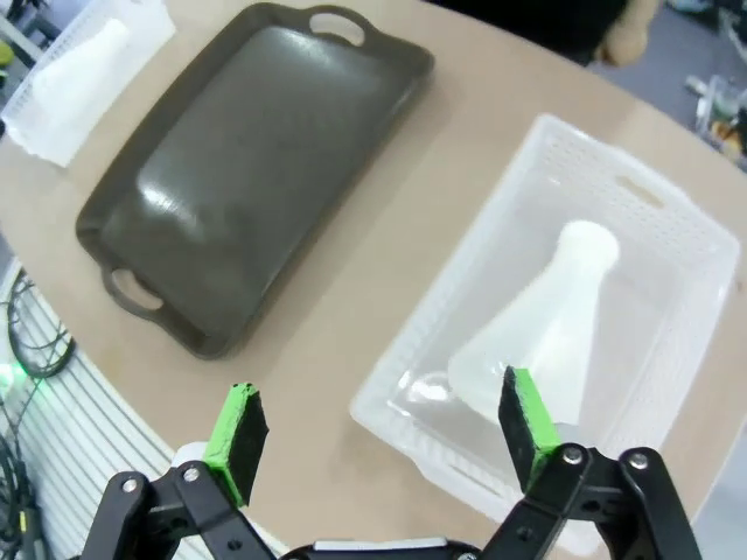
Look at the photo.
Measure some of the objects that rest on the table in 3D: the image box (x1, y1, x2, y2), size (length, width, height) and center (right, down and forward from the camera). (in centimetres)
- dark brown serving tray: [76, 4, 433, 358], [40.9, 28.7, 2.5], [-14.7, -14.7, 42.9] cm

